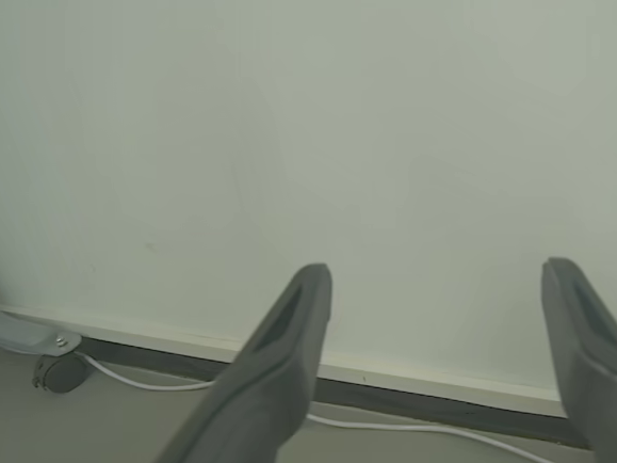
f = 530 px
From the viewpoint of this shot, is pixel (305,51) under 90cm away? yes
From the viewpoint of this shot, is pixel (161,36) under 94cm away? yes
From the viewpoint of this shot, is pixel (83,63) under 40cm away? no
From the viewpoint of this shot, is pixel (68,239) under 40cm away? no
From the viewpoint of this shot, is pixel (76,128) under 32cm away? no
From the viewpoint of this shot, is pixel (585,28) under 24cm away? no
